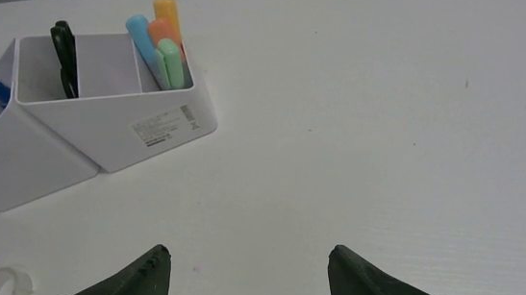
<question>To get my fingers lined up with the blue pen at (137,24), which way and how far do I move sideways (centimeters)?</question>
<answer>left: 11.3</answer>
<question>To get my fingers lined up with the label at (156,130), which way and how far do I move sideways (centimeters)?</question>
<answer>left: 9.9</answer>
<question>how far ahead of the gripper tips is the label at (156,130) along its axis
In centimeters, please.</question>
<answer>23.7</answer>
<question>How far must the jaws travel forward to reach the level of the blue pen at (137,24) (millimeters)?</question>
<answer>299</answer>
